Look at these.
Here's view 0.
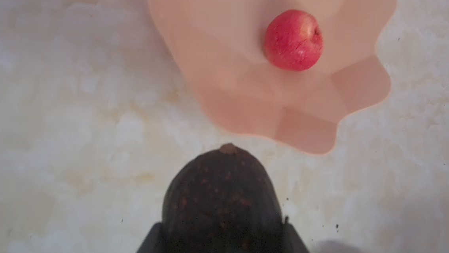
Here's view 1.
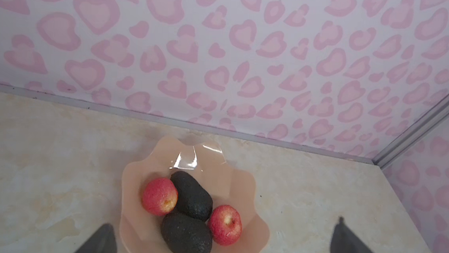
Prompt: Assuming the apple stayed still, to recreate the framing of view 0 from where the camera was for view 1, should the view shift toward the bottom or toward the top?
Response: toward the bottom

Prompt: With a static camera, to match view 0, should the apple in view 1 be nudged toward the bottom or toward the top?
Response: toward the top

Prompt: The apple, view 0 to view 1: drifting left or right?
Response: left

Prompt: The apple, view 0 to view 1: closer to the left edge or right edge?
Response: left edge

